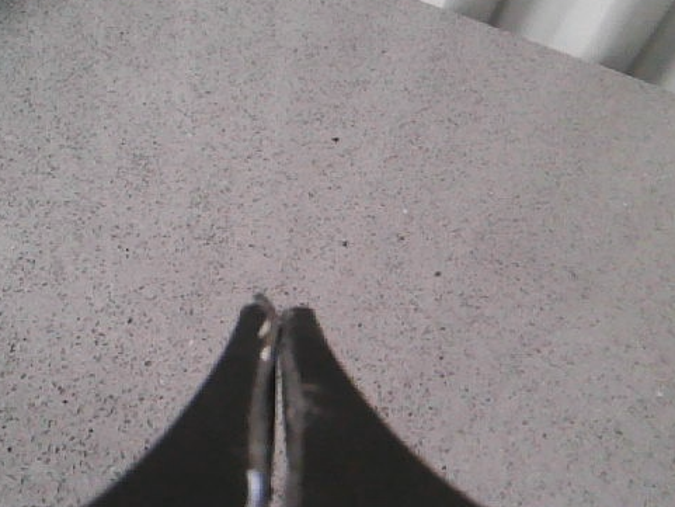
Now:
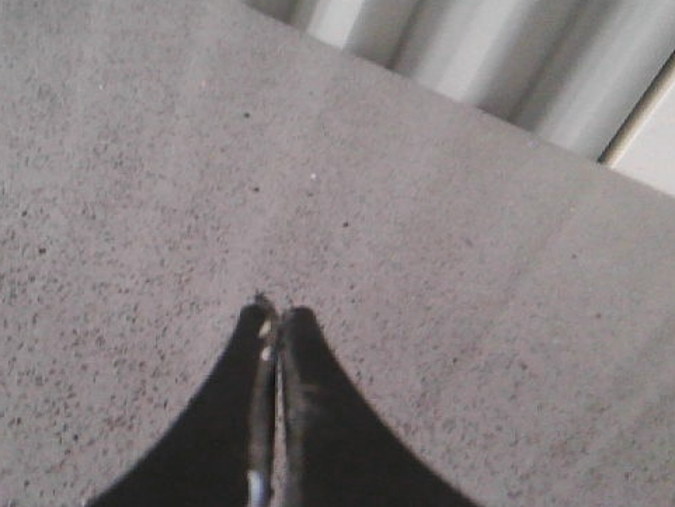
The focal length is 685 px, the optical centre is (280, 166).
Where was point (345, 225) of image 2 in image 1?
[438, 272]
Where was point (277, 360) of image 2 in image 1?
on the gripper
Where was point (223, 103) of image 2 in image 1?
[312, 127]
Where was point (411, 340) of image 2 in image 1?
[502, 414]
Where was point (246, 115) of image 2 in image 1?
[335, 139]
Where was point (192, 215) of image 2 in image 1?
[284, 289]
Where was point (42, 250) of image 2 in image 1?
[150, 361]
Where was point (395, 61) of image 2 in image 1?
[499, 14]
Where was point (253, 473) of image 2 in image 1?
on the gripper
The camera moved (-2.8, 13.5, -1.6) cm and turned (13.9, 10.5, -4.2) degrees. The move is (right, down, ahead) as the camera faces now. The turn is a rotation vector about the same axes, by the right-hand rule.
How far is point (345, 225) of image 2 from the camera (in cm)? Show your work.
Same point in image 1: (438, 272)
Lens distortion: small
With the camera's turn undone = (438, 272) rotated by (-13.9, -10.5, 4.2) degrees = (301, 455)
Parallax in y = 455 − 225 = 230 px
Pixels from centre = 455 − 166 = 289 px
Depth = (focal length × move down − pixels from centre × move ahead) ÷ parallax = (685 × 13.5 − 289 × (-1.6)) ÷ 230 = (9247.5 − (-462.4)) ÷ 230 = 9709.9 ÷ 230 = 42.2 cm
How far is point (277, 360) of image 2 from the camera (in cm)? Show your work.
Same point in image 1: it moves with the camera, so can't triangulate
Depth ≈ 9.3 cm
